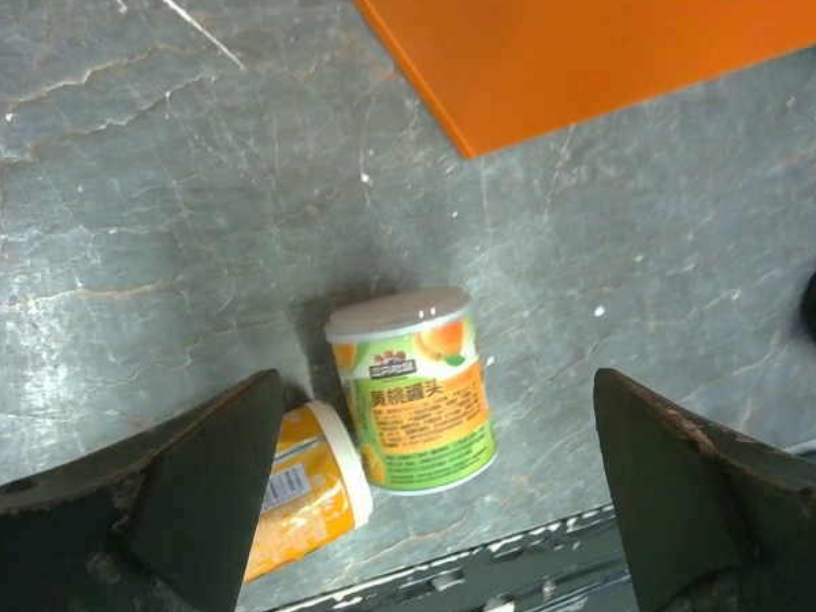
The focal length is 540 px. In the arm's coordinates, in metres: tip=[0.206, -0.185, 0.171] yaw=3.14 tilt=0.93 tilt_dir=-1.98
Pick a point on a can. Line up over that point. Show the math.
Can: at (403, 348)
Where the gripper would land: (300, 334)
Error right in the picture: about 0.029 m
Error up in the picture: about -0.002 m
Picture right, in the arm's axes = (cos(yaw), sin(yaw)) = (cos(3.14), sin(3.14)) = (-1.000, 0.002)
Picture up, in the arm's axes = (-sin(yaw), cos(yaw)) = (-0.002, -1.000)
Move = error right * picture right + error up * picture up = 0.029 * (-1.000, 0.002) + (-0.002) * (-0.002, -1.000) = (-0.029, 0.002) m
Goal = tip + move = (0.206, -0.185) + (-0.029, 0.002) = (0.177, -0.183) m
Length of the move = sqrt((-0.029)^2 + 0.002^2) = 0.029 m
Already lined up (within 0.02 m)? 0.029 >= 0.02, so no
